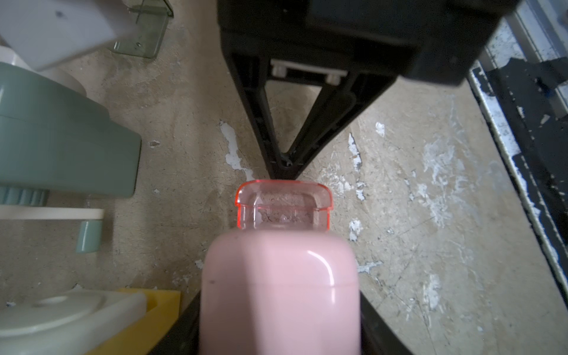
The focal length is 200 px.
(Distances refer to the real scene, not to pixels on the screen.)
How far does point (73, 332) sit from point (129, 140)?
11.9 centimetres

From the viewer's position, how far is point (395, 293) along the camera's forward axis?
0.424 feet

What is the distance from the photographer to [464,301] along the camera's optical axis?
4.91 inches

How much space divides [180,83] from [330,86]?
151mm

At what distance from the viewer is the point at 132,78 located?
0.598ft

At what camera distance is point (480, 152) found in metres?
0.14

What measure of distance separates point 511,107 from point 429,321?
151 mm

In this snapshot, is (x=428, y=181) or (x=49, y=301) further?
(x=428, y=181)

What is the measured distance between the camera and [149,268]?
149mm

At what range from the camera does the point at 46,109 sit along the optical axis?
0.343ft

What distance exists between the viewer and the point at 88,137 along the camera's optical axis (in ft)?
0.40

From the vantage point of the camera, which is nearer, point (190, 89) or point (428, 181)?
point (428, 181)

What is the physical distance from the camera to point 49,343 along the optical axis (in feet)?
0.23

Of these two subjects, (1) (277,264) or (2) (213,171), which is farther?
(2) (213,171)

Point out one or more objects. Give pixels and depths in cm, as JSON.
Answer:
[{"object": "pink pencil sharpener", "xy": [279, 292], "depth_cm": 6.0}]

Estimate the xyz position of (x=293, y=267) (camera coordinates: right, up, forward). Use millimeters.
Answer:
(4, -27, 61)

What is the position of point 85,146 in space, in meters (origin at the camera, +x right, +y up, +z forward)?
(-0.120, 0.016, 0.121)

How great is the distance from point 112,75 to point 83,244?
0.14 m
